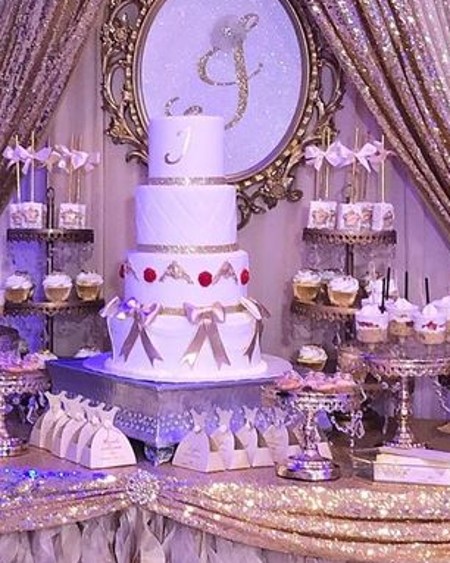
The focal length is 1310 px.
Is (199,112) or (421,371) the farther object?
(199,112)

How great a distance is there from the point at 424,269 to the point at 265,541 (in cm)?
98

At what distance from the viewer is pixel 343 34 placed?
312cm

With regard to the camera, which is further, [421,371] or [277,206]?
[277,206]

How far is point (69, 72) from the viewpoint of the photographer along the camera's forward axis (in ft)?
11.0

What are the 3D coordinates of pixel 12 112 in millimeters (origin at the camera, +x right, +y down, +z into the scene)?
(-546, -435, 3339)

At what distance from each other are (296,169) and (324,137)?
0.11 m

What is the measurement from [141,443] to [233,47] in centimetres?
111

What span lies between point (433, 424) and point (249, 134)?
2.88 feet

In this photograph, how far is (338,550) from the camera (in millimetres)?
2629

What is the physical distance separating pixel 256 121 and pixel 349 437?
0.86m

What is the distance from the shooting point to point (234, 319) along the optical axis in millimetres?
2964

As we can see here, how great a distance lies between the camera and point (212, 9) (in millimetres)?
3417

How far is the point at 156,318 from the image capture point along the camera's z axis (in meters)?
2.95

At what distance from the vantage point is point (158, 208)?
2980 millimetres

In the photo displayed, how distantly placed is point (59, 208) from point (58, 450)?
82 cm

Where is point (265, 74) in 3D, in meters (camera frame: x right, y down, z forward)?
(0.10, -0.54, 3.39)

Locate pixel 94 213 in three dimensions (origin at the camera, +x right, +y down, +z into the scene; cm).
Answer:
(-36, -19, 361)

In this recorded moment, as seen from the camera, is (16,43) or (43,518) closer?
(43,518)

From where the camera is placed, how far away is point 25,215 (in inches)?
133

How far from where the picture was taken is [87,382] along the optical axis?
3.05 metres
